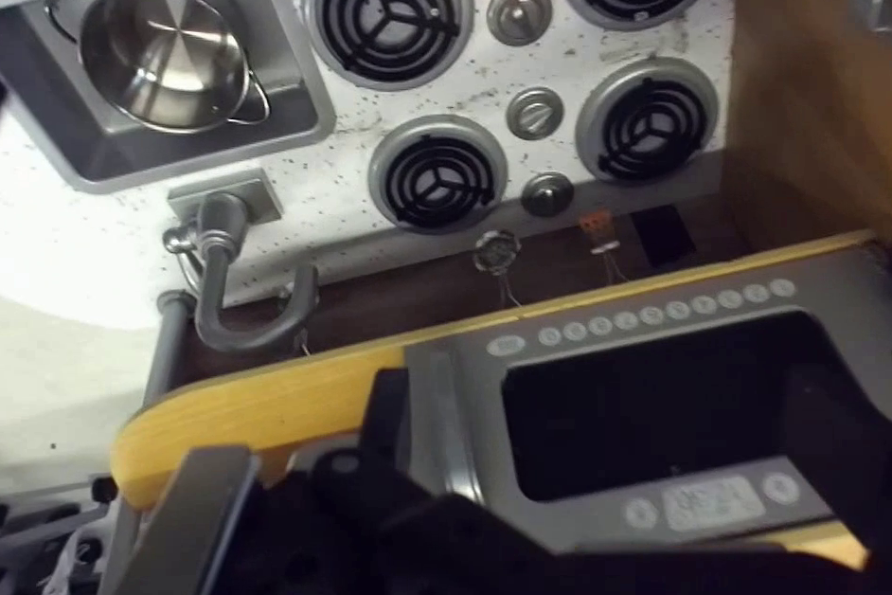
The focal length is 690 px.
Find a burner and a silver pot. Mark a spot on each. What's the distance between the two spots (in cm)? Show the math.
Burner: at (389, 15), depth ≈ 53.0 cm
Silver pot: at (162, 51), depth ≈ 55.2 cm
Gap in the image plane ≈ 18.4 cm
Depth gap = 55.2 − 53.0 = 2.2 cm
Distance = √(gap in the image plane² + depth gap²) = √(18.4² + 2.2²) = 18.5 cm
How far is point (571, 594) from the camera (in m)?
0.075
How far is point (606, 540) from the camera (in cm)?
36.4
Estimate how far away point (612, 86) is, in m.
0.571
